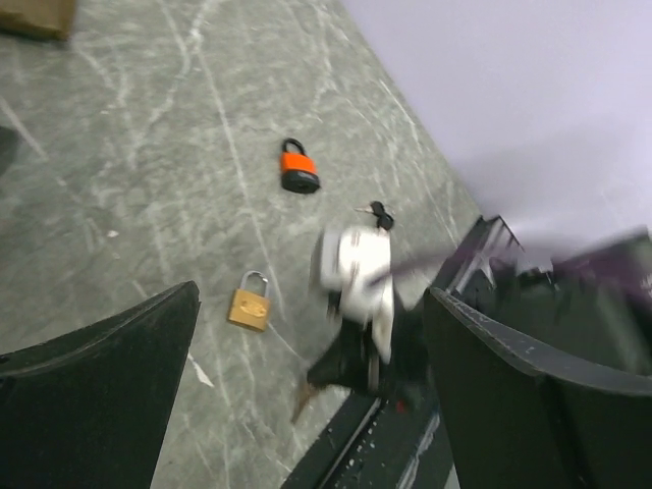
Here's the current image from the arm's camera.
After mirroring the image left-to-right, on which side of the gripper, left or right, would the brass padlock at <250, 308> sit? Right
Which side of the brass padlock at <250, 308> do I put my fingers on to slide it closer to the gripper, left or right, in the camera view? Left
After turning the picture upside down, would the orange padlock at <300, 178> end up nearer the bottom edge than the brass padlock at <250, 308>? Yes
